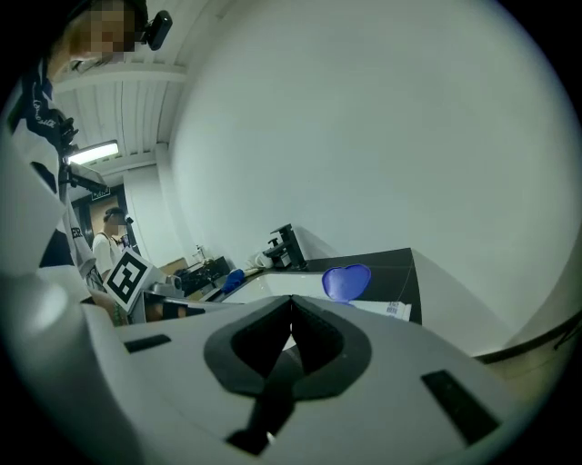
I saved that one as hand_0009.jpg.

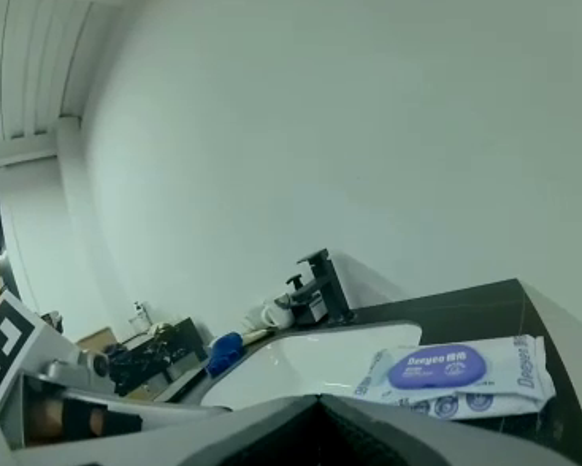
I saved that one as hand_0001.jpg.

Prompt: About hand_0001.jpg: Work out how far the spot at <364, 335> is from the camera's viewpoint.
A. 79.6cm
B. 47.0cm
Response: B

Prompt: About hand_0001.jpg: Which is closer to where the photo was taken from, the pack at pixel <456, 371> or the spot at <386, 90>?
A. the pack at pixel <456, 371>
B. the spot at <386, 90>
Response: A

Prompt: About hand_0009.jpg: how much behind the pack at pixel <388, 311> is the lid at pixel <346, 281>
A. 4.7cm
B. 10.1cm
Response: B

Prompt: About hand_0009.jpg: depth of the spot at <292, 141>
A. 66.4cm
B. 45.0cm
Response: B

